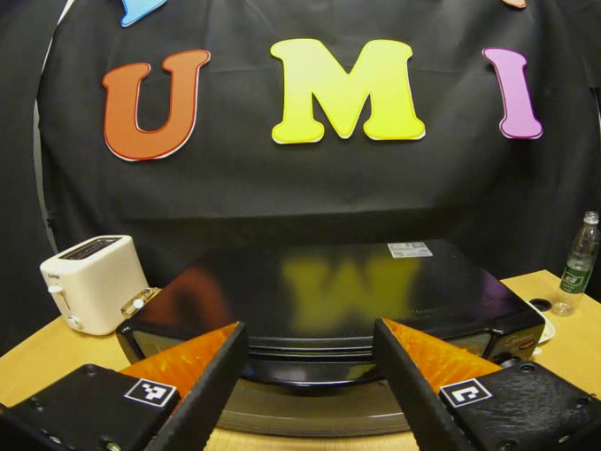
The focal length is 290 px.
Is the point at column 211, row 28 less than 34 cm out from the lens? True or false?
false
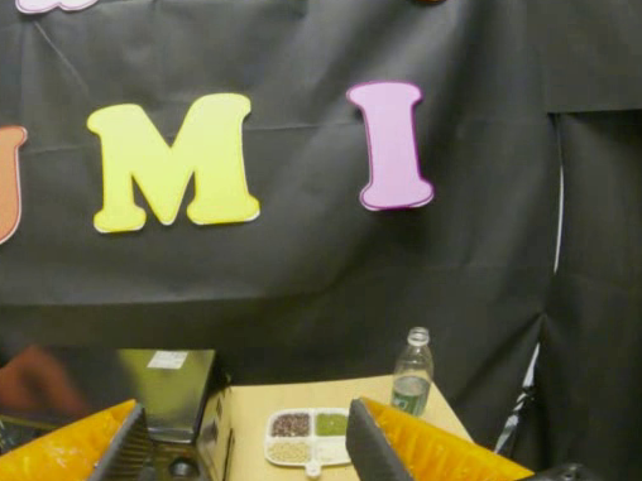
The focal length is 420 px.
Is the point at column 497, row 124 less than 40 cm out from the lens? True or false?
false
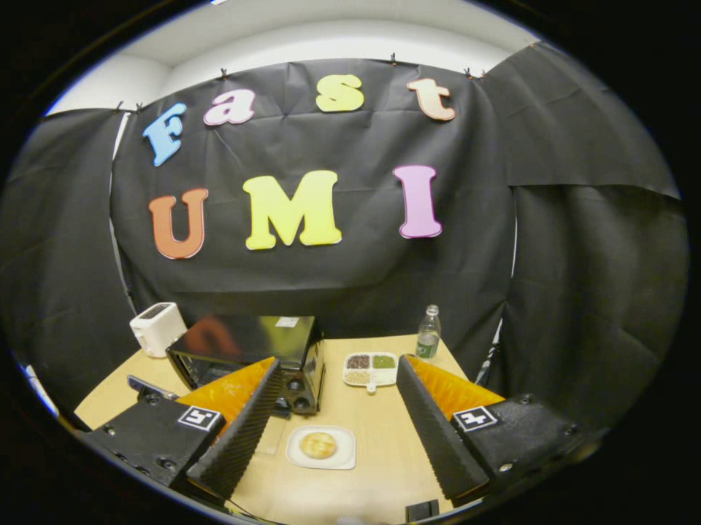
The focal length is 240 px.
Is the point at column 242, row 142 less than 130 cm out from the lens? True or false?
true
